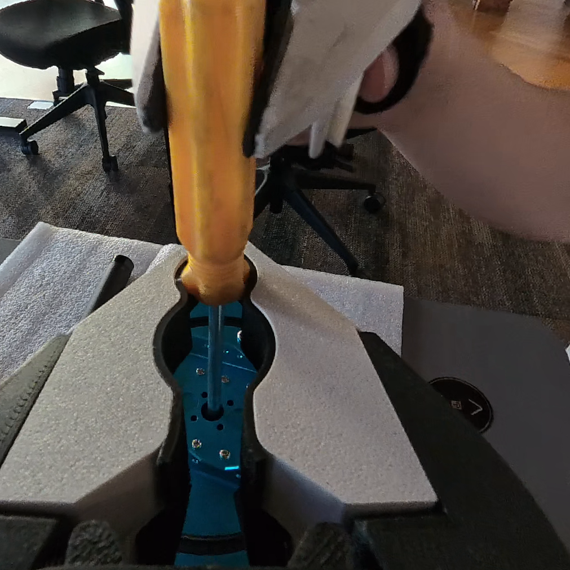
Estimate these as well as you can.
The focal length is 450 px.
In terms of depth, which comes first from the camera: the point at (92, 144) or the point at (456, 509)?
Looks like the point at (456, 509).
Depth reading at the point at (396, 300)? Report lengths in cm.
About 31.3 centimeters from the camera.
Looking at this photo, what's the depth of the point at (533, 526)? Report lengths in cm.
Estimated at 6.6 centimeters.
